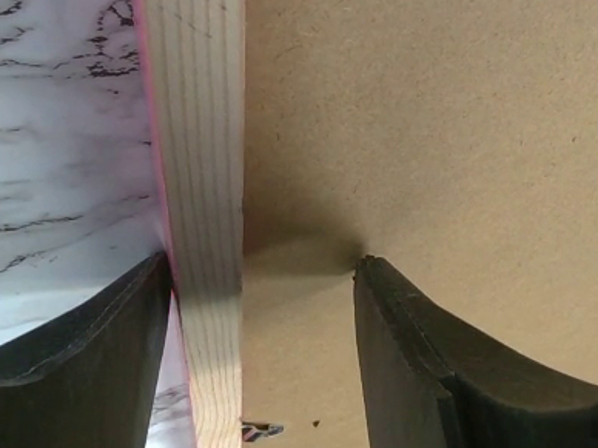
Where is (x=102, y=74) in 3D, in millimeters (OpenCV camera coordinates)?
(-35, -27, 105)

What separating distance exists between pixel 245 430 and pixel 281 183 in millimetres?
115

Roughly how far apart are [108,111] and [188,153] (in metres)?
0.017

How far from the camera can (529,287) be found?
0.657 ft

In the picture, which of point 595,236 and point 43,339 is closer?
point 43,339

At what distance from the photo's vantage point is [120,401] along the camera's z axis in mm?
100

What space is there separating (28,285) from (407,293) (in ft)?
0.288

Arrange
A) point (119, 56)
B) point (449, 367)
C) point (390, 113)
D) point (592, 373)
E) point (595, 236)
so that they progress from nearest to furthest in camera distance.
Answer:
point (449, 367) → point (119, 56) → point (390, 113) → point (595, 236) → point (592, 373)

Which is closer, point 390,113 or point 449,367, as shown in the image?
point 449,367

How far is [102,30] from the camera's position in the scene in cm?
9.9

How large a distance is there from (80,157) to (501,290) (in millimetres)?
138

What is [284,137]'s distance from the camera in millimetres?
124

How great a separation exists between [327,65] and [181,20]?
31 millimetres

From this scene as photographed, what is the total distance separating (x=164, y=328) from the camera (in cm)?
13.4

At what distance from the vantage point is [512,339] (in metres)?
0.225

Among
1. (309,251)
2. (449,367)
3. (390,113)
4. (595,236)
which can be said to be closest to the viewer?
(449,367)

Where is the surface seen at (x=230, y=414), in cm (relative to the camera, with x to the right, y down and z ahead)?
(-2.1, 5.8, 18.6)

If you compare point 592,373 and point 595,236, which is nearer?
point 595,236

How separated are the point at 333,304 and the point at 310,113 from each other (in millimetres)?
69

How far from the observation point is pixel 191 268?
133 mm

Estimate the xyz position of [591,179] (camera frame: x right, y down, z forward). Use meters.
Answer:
(0.081, -0.012, 0.166)

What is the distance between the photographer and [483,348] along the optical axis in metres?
0.089

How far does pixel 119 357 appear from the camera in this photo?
9.9cm
